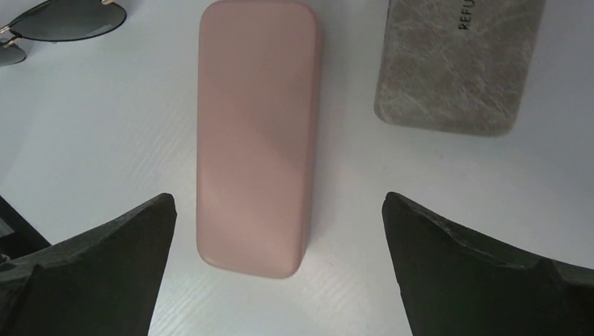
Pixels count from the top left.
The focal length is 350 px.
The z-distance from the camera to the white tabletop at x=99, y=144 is 25.2 cm.
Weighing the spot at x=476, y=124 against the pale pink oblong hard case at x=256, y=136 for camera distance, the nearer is the spot at x=476, y=124.
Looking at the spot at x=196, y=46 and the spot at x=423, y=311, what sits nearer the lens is the spot at x=423, y=311.
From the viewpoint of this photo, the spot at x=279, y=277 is 21.3 cm away.
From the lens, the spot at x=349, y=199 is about 22.4 cm away.
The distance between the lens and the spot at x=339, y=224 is 22.9 cm.
